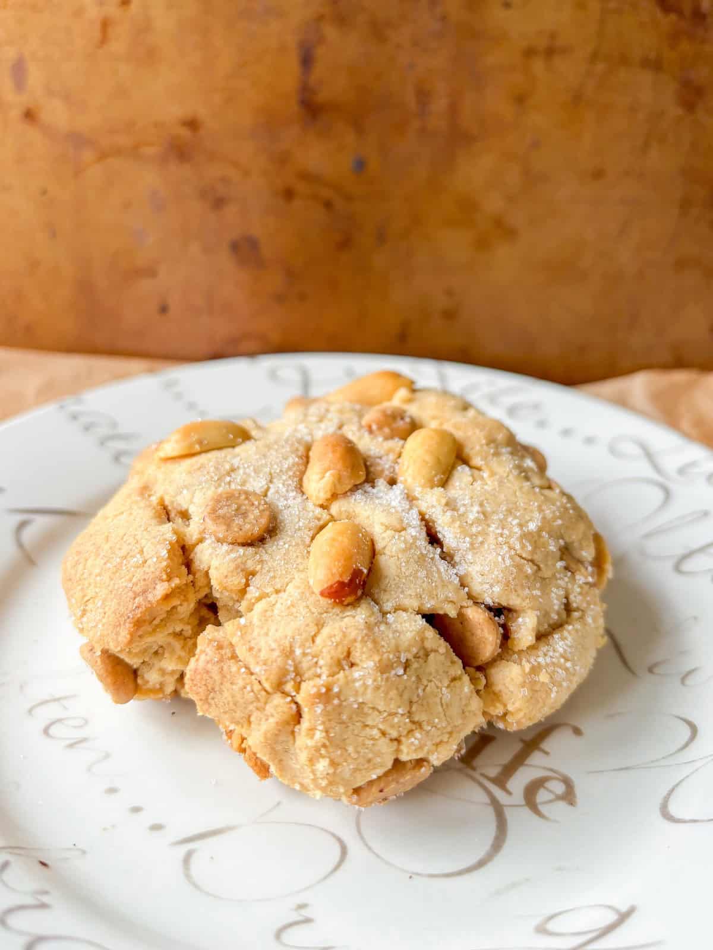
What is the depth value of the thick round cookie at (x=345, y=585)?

About 217 mm.

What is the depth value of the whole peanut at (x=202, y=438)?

About 247 mm.

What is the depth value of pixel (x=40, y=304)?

About 364 mm.

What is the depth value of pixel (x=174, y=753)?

About 235 mm.

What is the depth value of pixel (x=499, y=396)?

About 330 mm.

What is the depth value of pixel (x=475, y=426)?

About 255 mm.

